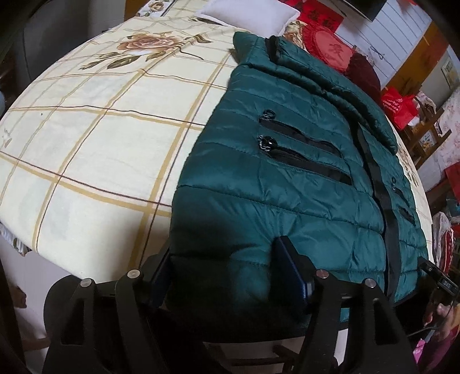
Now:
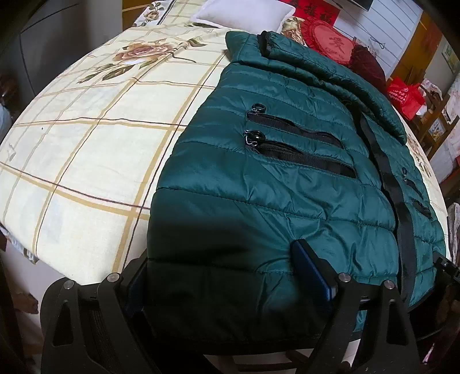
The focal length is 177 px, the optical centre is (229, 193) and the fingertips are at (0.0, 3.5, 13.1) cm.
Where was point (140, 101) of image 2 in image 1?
[150, 94]
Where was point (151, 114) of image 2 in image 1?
[163, 108]
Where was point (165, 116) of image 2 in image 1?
[177, 112]
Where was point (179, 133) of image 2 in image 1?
[196, 132]
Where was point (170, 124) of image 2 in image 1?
[182, 121]
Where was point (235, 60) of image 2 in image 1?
[244, 62]
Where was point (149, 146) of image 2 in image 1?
[163, 142]
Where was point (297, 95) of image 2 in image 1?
[302, 103]
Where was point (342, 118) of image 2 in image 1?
[341, 128]
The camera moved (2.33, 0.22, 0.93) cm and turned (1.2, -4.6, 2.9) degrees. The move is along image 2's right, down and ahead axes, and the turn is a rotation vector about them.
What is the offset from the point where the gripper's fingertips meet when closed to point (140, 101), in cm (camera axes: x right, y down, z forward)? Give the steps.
In image 1: (150, 94)
Lens distortion: too large to triangulate
Depth by eye ≈ 18.4 cm
Right of the camera ≈ -11.4 cm
Down from the camera ≈ -11.8 cm
Offset = (right, down, depth) - fingertips = (-11.4, -11.8, 18.4) - (0.0, 3.5, 13.1) = (-11.4, -15.3, 5.3) cm
Would closing now pinch that exact spot? no
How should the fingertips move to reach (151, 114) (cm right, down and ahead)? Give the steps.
In image 1: (163, 108)
Lens distortion: too large to triangulate
Depth by eye ≈ 17.5 cm
Right of the camera ≈ -9.0 cm
Down from the camera ≈ -9.1 cm
Offset = (right, down, depth) - fingertips = (-9.0, -9.1, 17.5) - (0.0, 3.5, 13.1) = (-9.0, -12.6, 4.4) cm
Would closing now pinch that exact spot? no
